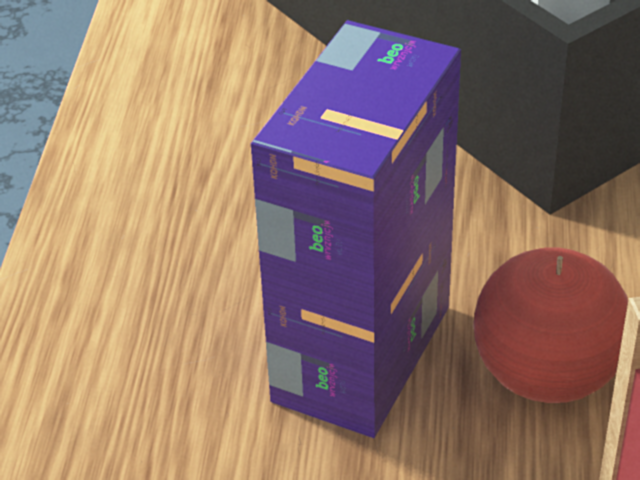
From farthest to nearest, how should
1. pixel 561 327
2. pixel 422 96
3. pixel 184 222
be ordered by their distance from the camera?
pixel 184 222 > pixel 561 327 > pixel 422 96

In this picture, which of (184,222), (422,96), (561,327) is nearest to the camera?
(422,96)

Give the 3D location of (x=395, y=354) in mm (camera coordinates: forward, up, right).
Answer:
(731, -56, 37)

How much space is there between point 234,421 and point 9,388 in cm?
12.0

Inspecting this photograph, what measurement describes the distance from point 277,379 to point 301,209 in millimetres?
122

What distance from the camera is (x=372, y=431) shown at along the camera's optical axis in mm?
736

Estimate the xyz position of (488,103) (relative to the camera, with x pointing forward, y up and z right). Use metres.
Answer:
(0.856, 0.078, 0.096)

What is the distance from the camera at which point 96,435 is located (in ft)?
2.449

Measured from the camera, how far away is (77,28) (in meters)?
2.083

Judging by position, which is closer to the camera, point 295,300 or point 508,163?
point 295,300

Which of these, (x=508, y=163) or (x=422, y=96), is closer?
(x=422, y=96)

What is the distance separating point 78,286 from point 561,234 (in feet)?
0.890

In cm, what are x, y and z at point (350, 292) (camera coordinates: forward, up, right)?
(67.6, -2.4, 1.4)

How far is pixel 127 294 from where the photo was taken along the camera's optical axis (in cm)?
81.8

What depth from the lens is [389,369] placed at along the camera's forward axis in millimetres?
729

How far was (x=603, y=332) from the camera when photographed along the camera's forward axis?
0.710m

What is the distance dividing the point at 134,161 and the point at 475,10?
22.5cm

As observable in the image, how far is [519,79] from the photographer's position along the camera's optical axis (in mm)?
821

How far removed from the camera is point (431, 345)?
0.784 meters

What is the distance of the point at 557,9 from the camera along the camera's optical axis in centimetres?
84.4

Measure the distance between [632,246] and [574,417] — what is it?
0.131 meters

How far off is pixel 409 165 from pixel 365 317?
0.073 meters
